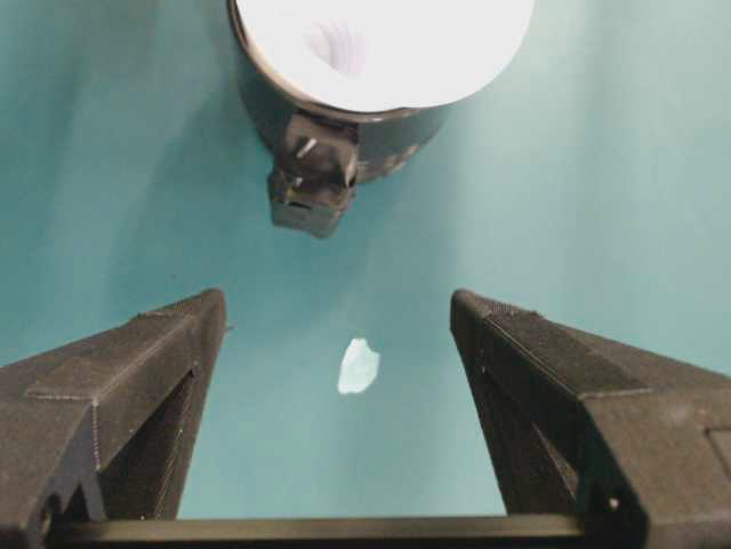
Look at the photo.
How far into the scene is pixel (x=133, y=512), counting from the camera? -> 12.1 centimeters
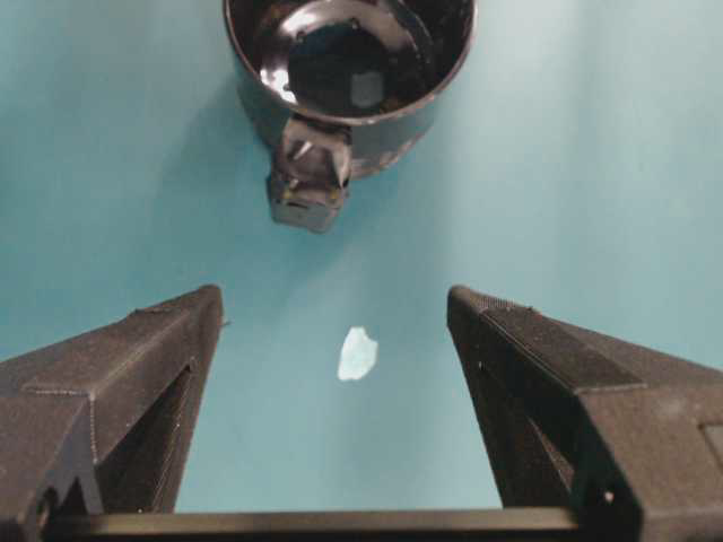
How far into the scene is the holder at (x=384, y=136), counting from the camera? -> 20.0 centimeters
